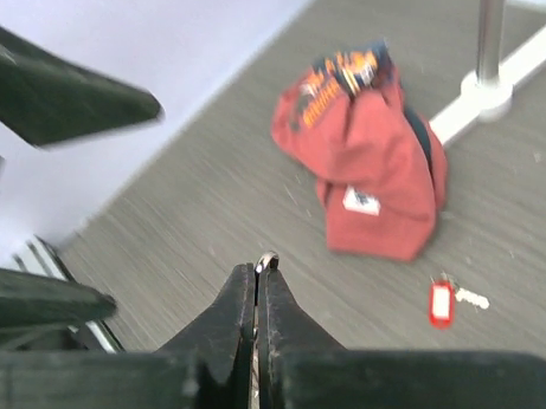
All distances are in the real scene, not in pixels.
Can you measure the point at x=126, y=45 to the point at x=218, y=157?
218mm
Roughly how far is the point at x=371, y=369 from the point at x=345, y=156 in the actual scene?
473mm
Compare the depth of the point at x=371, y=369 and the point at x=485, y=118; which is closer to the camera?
The point at x=371, y=369
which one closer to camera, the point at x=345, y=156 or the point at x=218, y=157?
The point at x=345, y=156
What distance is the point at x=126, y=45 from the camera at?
698mm
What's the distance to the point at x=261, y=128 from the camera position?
700mm
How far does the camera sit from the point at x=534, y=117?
550mm
